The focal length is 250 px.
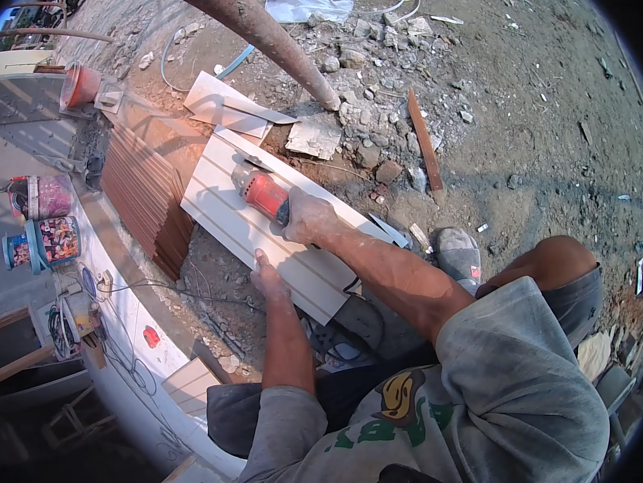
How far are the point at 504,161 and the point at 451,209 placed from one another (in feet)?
0.676

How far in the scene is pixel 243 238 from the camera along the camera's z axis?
1.839ft

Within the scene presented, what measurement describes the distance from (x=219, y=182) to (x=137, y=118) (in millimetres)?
540

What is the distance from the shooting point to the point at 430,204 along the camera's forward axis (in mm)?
542

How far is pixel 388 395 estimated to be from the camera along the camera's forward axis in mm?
281

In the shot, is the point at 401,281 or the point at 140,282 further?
the point at 140,282

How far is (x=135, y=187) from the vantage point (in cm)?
61.1

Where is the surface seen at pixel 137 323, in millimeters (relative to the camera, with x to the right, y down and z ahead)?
(-811, 364, 829)

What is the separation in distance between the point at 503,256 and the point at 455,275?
17.0cm

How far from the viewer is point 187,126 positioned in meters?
0.676

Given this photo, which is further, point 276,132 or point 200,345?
point 200,345

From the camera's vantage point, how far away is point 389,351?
0.519 metres

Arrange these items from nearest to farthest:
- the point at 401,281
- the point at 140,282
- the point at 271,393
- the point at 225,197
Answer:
1. the point at 401,281
2. the point at 271,393
3. the point at 225,197
4. the point at 140,282

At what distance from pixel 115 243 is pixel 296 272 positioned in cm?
101.3

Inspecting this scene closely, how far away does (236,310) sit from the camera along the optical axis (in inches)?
29.19

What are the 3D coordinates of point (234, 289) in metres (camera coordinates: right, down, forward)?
(-0.268, 0.149, 0.727)

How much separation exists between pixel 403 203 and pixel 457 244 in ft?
0.538

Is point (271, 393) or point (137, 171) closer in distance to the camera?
point (271, 393)

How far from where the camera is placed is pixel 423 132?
0.490 metres

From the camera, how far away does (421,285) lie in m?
0.263

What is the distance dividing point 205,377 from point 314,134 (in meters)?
0.846

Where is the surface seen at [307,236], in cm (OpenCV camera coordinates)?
(-2.2, -0.8, 39.0)

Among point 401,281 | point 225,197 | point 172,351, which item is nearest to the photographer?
point 401,281
